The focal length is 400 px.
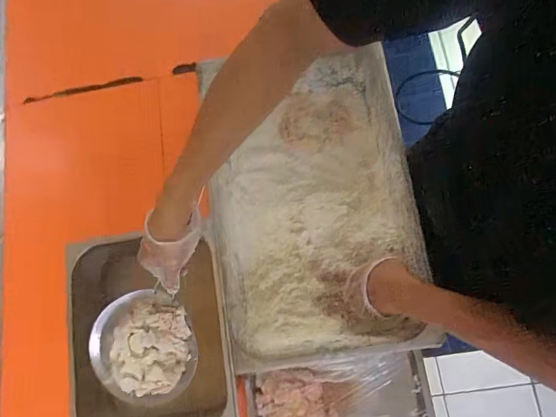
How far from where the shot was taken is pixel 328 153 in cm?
79.1

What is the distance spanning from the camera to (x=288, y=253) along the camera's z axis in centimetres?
76.2

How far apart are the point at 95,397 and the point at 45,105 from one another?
64.7 centimetres

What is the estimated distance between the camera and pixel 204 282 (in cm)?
74.9

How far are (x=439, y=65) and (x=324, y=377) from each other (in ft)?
1.730

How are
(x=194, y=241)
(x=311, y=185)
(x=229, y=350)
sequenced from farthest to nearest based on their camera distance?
(x=311, y=185) → (x=229, y=350) → (x=194, y=241)

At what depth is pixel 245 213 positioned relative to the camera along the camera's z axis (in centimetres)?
78.1

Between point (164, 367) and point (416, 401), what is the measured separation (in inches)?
16.05

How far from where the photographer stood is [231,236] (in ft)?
2.507

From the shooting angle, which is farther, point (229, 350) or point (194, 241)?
point (229, 350)

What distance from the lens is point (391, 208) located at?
28.33 inches

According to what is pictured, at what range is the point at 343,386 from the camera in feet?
2.258

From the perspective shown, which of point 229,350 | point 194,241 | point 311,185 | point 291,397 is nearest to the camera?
point 194,241

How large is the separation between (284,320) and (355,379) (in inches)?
6.06

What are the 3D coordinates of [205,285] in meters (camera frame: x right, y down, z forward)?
(-0.134, 0.142, 0.750)

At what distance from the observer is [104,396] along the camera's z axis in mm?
648

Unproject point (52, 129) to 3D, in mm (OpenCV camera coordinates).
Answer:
(-524, -184, 940)

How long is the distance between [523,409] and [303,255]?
121.8 centimetres

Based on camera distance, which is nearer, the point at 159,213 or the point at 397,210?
the point at 159,213

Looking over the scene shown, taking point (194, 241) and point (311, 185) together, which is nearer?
point (194, 241)

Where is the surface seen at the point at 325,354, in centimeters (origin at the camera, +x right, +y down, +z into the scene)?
(7.1, 21.7, 60.4)

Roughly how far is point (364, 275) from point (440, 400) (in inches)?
42.48

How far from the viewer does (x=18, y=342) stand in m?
0.762
